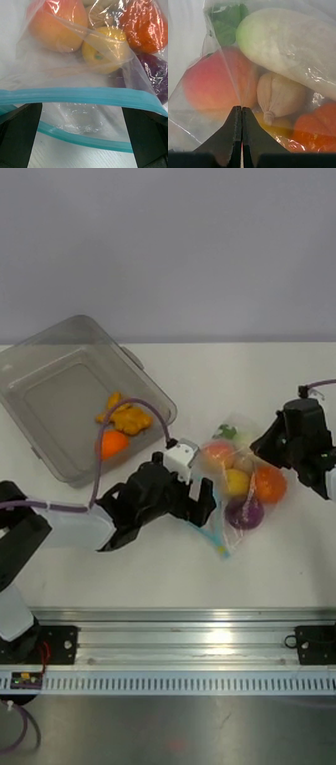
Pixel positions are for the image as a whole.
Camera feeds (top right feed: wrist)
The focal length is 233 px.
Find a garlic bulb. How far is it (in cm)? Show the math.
Position in the image: (280, 94)
Opposite edges: (256, 92), (303, 111)
Apparent span = sqrt((303 - 256)^2 + (111 - 92)^2) = 51 px
True span: about 4.2 cm
Distance from the camera = focal length * true span / apparent span = 233 * 4.2 / 51 = 19.2 cm
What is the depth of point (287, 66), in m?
0.188
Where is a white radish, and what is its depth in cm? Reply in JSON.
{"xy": [313, 55], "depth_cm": 18.0}
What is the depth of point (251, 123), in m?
0.112
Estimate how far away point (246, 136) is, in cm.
9.6
